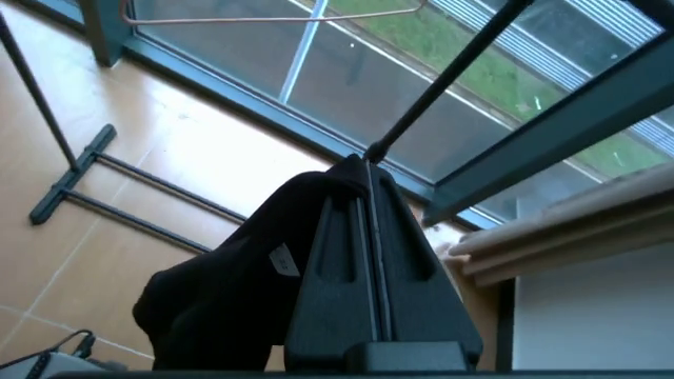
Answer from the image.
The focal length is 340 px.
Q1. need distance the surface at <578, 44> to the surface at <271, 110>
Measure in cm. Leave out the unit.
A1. 107.7

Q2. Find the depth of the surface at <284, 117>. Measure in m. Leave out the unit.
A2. 1.458

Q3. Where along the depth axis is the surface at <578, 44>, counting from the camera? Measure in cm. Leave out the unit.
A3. 93.5

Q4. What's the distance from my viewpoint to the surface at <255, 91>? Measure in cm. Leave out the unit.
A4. 143.7

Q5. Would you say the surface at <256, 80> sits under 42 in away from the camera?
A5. Nope.

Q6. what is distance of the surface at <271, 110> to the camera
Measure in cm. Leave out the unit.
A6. 144.6

